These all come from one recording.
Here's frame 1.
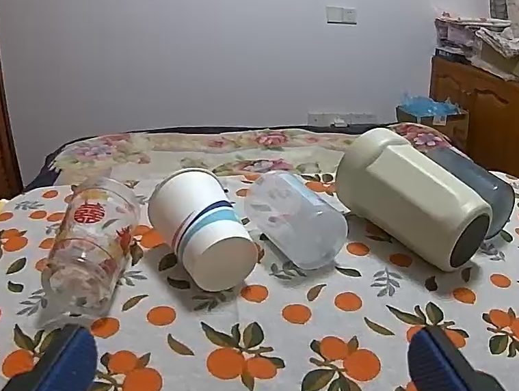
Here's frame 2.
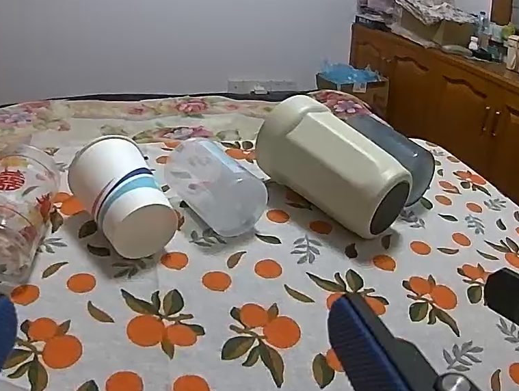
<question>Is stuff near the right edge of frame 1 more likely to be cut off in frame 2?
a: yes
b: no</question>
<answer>b</answer>
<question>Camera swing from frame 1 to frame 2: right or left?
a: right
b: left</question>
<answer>a</answer>
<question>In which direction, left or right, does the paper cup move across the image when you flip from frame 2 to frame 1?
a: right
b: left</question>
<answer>a</answer>
